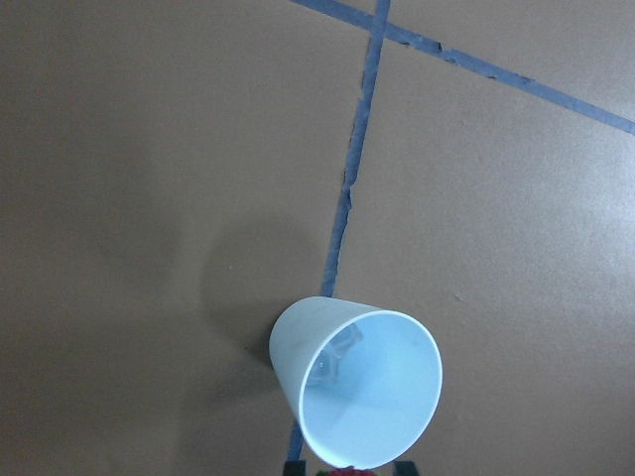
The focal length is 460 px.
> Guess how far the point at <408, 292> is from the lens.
Around 31.2 cm.
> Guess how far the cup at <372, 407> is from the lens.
Around 25.2 cm.
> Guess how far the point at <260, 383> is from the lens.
Around 27.6 cm.
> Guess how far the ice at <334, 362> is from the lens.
Around 28.1 cm.
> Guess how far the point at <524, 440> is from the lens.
Around 36.7 cm.
